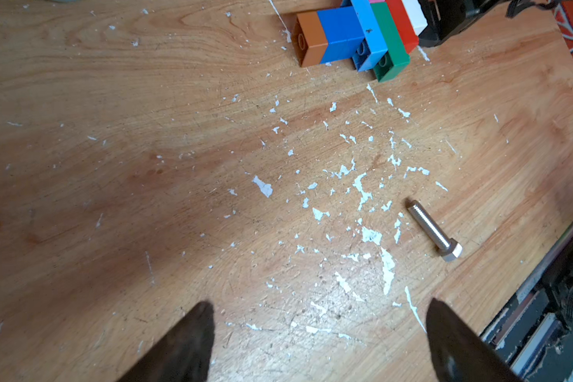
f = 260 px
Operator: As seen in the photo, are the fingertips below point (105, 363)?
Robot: No.
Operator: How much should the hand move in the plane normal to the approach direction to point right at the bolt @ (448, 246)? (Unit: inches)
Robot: Shift 5.2 inches right and 3.9 inches down.
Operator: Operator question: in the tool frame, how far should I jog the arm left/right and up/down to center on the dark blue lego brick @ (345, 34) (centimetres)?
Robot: It's 2.6 centimetres right and 8.0 centimetres up.
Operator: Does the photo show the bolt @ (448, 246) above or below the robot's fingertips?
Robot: In the photo, the bolt @ (448, 246) is above the robot's fingertips.
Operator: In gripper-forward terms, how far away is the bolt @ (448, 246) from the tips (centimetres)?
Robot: 13.8 centimetres.
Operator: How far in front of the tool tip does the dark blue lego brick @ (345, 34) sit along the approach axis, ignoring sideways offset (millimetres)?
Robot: 208 millimetres.
